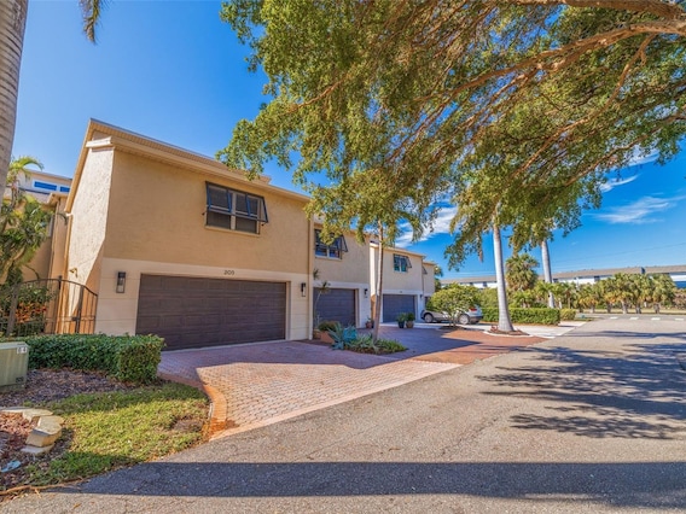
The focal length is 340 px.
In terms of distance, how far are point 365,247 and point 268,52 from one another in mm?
16778

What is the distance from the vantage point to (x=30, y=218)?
36.9ft

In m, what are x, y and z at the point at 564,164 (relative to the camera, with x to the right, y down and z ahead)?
(5.14, -2.14, 7.77)

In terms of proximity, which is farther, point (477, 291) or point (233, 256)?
point (477, 291)

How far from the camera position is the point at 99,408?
16.0 ft

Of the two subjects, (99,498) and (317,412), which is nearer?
(99,498)

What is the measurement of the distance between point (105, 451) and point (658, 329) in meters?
27.1

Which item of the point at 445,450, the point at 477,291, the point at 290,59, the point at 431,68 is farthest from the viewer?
the point at 477,291

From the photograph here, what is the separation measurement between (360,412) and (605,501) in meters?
3.18

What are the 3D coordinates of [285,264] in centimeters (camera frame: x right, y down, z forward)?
(-229, 31, 1341)

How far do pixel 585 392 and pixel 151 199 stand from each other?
38.9ft

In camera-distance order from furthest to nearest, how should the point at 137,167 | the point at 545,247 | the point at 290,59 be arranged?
the point at 545,247 → the point at 137,167 → the point at 290,59

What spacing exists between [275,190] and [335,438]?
34.4 ft

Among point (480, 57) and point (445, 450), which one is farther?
point (480, 57)

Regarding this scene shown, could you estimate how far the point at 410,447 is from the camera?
13.2ft

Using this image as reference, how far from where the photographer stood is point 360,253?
20.2m

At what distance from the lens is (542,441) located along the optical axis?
14.0 ft

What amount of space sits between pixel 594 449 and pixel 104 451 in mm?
5612

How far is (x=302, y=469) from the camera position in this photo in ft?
11.2

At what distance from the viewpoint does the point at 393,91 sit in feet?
18.9

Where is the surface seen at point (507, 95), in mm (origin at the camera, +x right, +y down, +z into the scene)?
(3392, -3320, 6903)

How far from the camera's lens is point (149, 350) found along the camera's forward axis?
6356 millimetres

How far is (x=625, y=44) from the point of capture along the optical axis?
5874 millimetres
